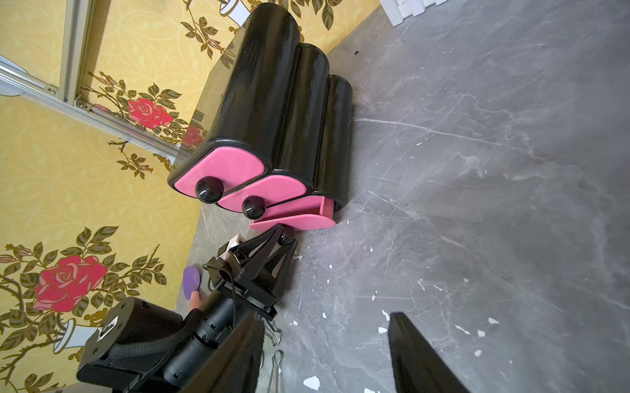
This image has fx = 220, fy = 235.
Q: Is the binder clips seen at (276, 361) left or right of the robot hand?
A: left
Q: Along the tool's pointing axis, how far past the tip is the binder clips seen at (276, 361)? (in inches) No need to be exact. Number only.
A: 4
